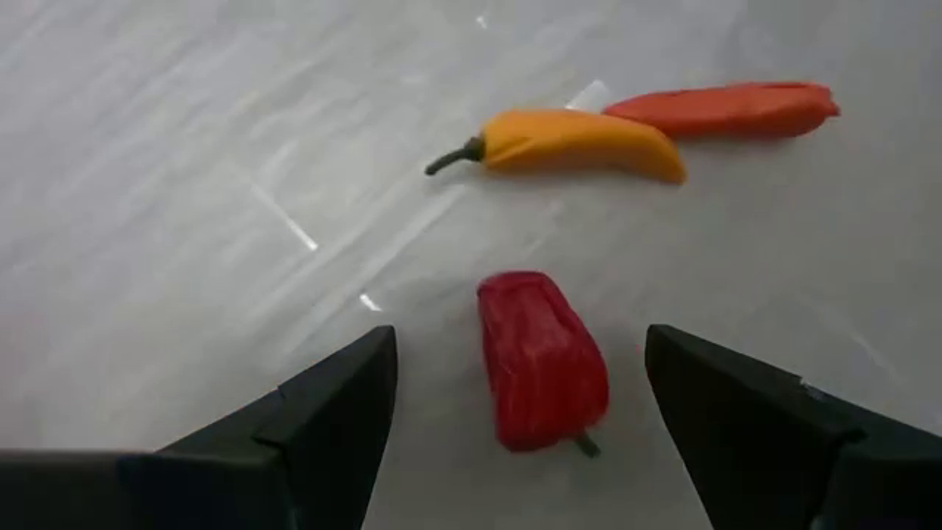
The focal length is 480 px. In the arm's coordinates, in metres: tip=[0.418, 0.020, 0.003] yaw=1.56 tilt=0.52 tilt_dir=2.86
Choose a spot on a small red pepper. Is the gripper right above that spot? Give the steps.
Small red pepper: at (548, 374)
Spot straight below the gripper: (519, 352)
Gap right in the picture ≈ 0.001 m
Gap up in the picture ≈ -0.004 m
Picture right, in the arm's axes = (cos(yaw), sin(yaw)) = (cos(1.56), sin(1.56)) = (0.011, 1.000)
Picture up, in the arm's axes = (-sin(yaw), cos(yaw)) = (-1.000, 0.011)
Move = gap right × picture right + gap up × picture up = 0.001 × (0.011, 1.000) + (-0.004) × (-1.000, 0.011) = (0.004, 0.001) m
Goal = tip + move = (0.418, 0.020) + (0.004, 0.001) = (0.422, 0.021) m
Length of the move = √(0.004² + 0.001²) = 0.004 m
Lined up (within 0.02 m)? 0.004 < 0.02, so yes
